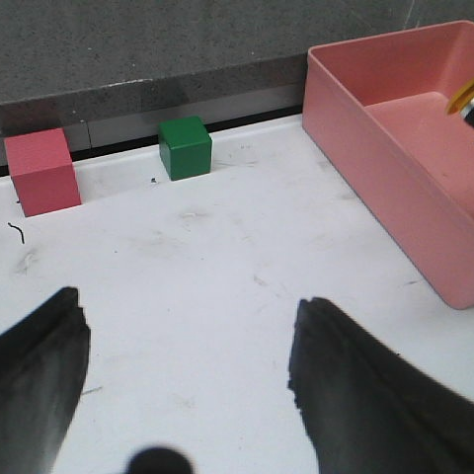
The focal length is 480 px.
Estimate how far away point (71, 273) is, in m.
0.466
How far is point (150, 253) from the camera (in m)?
0.484
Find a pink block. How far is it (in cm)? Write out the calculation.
Location: (39, 158)
Edges: (33, 133), (50, 210)
Apparent size = √((50 - 33)² + (210 - 133)²) = 79 px
Actual size ≈ 8.2 cm
Distance = focal length · actual size / apparent size = 480 · 8.2 / 79 = 49.8 cm
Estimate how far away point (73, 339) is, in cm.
10.1
